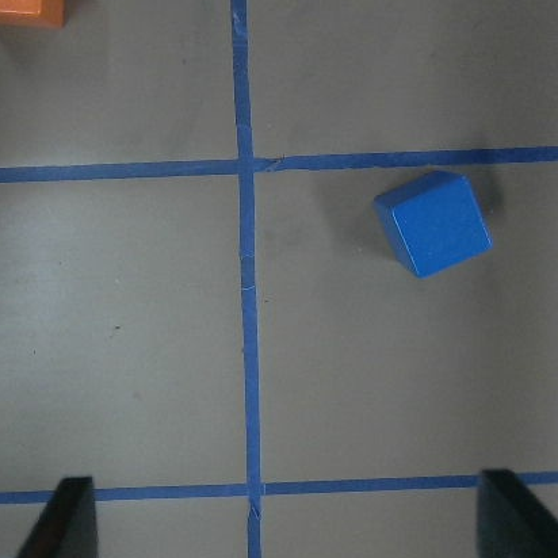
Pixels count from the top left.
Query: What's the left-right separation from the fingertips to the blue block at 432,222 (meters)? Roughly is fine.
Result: right 0.10 meters
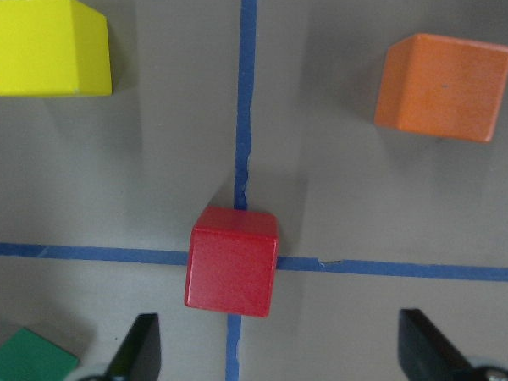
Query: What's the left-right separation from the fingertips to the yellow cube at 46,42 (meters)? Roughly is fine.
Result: left 0.12 meters
